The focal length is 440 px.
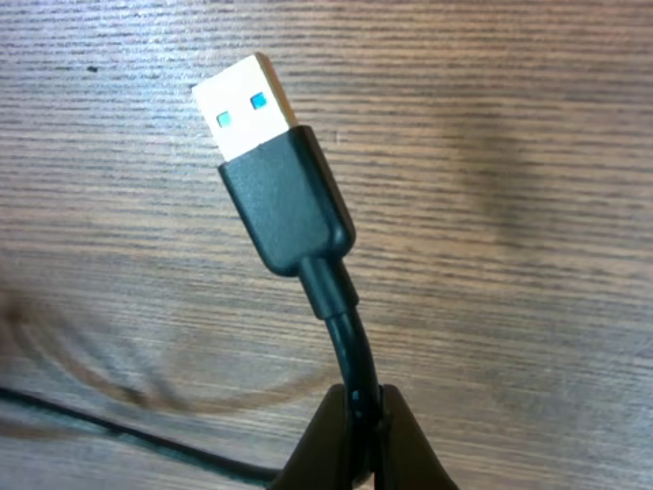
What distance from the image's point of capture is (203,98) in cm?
7.9

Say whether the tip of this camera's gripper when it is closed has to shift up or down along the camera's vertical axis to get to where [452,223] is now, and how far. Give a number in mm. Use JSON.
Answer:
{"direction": "up", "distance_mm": 41}

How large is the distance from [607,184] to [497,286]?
40 millimetres

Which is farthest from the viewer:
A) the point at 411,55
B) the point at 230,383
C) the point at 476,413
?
the point at 230,383

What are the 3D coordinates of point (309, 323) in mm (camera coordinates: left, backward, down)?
(5, -144, 25)

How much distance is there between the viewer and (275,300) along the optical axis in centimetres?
14.5

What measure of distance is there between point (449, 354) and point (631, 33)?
9.9 centimetres

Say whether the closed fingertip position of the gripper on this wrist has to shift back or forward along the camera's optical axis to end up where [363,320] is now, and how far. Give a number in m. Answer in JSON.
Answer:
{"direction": "forward", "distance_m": 0.044}

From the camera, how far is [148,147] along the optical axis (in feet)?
0.46

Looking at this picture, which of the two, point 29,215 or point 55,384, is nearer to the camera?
point 29,215

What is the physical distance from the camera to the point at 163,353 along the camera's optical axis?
0.16 meters

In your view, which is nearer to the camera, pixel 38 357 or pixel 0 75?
pixel 0 75

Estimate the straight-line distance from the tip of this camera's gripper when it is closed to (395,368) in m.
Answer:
0.05

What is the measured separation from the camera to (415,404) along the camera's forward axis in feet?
0.47

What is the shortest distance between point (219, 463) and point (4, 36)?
16.0 cm

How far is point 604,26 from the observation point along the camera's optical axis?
3.96 inches

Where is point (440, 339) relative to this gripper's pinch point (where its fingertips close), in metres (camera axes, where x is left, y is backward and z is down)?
(-0.027, -0.040, -0.005)

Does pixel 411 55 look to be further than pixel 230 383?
No

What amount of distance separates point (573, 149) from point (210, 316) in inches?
4.83

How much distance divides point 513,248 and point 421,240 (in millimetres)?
26

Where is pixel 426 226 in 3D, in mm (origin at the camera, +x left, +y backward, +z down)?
(-29, -126, -5)

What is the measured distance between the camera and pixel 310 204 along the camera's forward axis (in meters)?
0.08

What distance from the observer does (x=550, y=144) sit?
111mm

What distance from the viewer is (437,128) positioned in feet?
0.39

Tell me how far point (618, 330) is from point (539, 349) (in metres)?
0.02

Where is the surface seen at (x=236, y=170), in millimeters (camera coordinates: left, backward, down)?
(16, -79, -13)

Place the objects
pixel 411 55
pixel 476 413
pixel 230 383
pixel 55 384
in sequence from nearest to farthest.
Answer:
pixel 411 55, pixel 476 413, pixel 230 383, pixel 55 384
